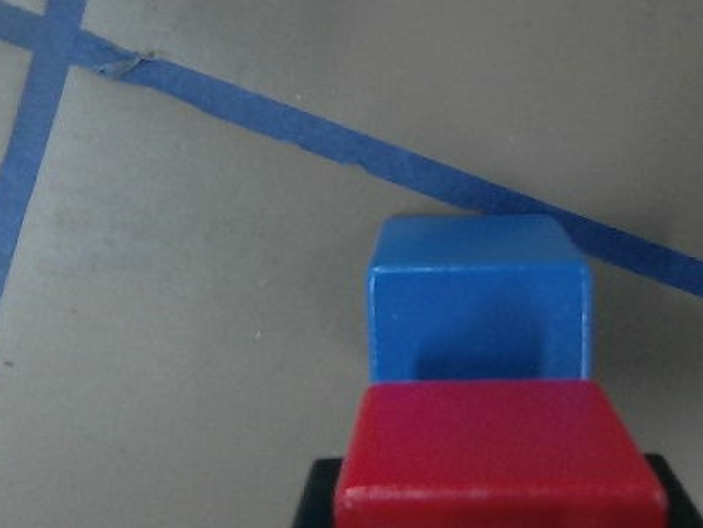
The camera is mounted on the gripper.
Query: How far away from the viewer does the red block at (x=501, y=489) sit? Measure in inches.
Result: 5.0in
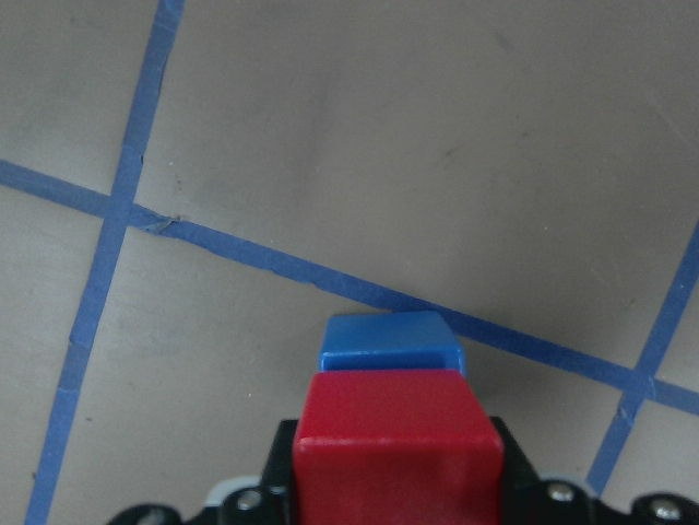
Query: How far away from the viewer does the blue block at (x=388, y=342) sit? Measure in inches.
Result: 7.0in
